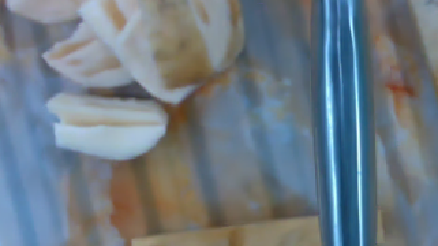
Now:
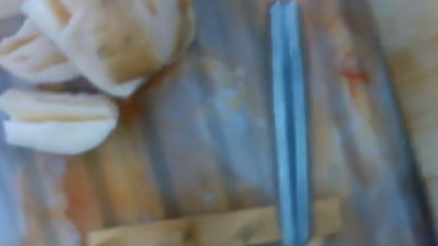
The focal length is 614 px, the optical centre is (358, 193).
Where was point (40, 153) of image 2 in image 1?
[87, 158]
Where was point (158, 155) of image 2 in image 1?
[204, 163]
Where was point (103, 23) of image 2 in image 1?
[158, 29]
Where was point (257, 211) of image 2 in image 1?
[300, 220]
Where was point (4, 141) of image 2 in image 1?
[54, 144]
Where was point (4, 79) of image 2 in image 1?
[55, 84]
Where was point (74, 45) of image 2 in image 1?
[128, 50]
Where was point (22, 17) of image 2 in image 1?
[76, 21]
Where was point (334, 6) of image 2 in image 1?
[383, 19]
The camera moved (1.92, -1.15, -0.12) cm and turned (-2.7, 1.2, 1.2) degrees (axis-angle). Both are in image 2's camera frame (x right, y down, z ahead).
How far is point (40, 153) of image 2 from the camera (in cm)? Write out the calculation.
Match in image 1: (87, 158)
Lens distortion: small
Corrected for the turn = (87, 158) rotated by (2.7, -1.2, -1.2) degrees = (69, 134)
Shift in x = 69 − 40 = 29 px
Pixels from centre = 69 − 358 = -289 px
Depth = (focal length × move right − pixels from centre × move ahead) ÷ shift = (614 × 1.92 − (-289) × (-0.12)) ÷ 29 = (1178.88 − 34.68) ÷ 29 = 1144.2 ÷ 29 = 39.5 cm
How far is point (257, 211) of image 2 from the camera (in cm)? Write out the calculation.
Match in image 1: (300, 220)
Lens distortion: small
Corrected for the turn = (300, 220) rotated by (2.7, -1.2, -1.2) degrees = (287, 192)
Shift in x = 287 − 257 = 30 px
Pixels from centre = 287 − 358 = -71 px
Depth = (focal length × move right − pixels from centre × move ahead) ÷ shift = (614 × 1.92 − (-71) × (-0.12)) ÷ 30 = (1178.88 − 8.52) ÷ 30 = 1170.36 ÷ 30 = 39.0 cm
